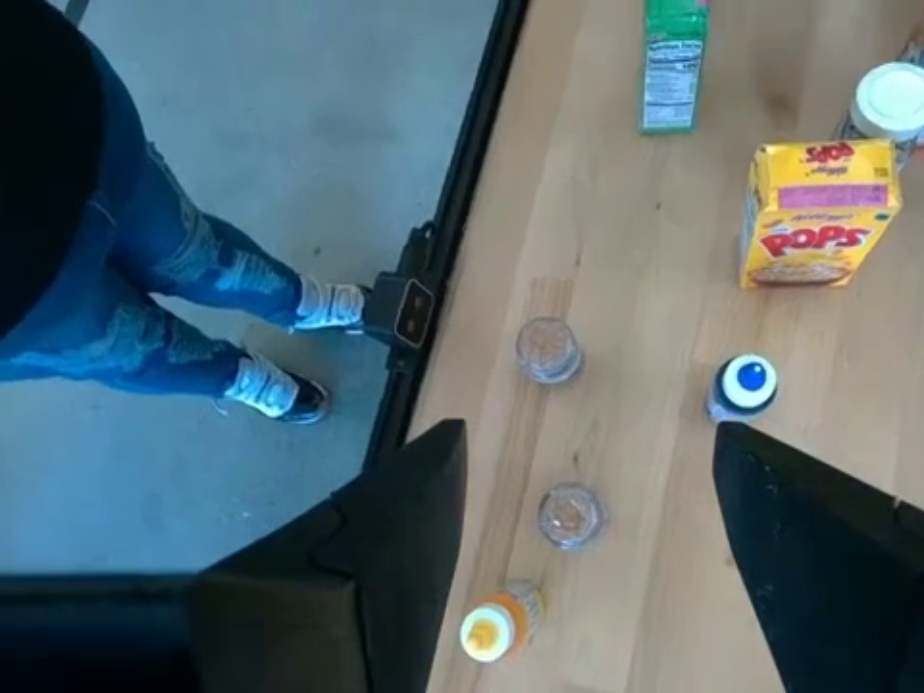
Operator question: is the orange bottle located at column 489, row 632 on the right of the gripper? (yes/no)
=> no
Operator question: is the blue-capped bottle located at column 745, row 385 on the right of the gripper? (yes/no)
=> yes
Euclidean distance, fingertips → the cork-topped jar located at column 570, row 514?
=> roughly 28.0cm
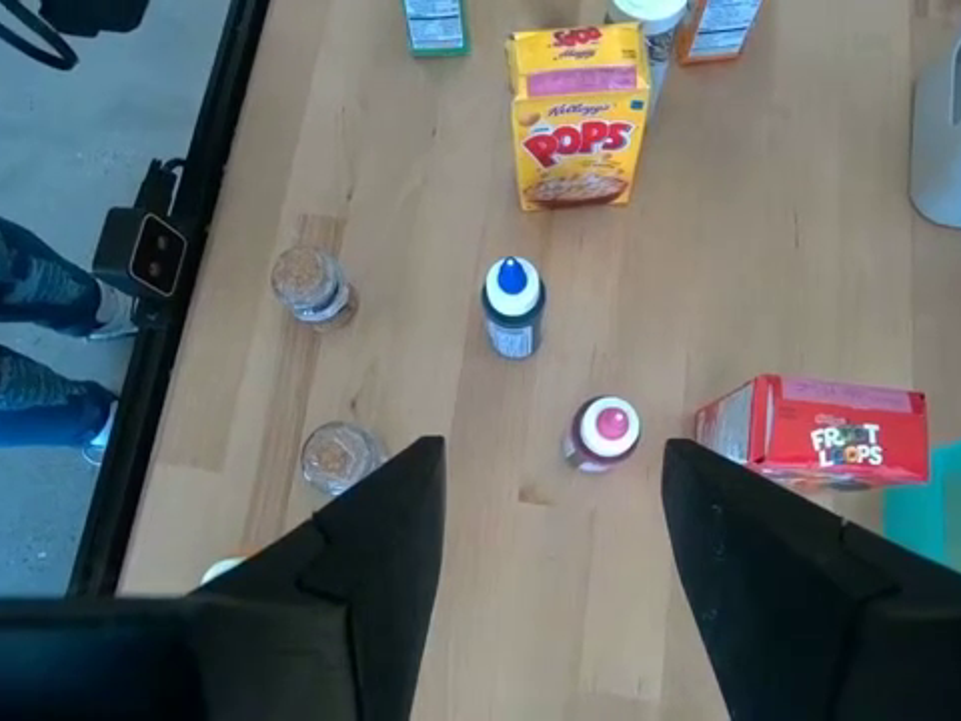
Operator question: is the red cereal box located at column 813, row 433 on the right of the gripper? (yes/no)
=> yes
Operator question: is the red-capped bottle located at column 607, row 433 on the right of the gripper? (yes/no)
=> yes
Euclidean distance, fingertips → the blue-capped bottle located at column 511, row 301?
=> roughly 22.2cm
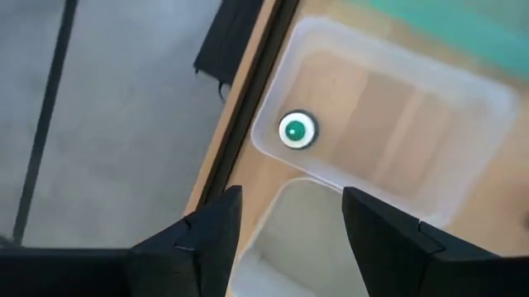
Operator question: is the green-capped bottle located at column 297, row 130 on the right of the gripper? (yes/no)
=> yes
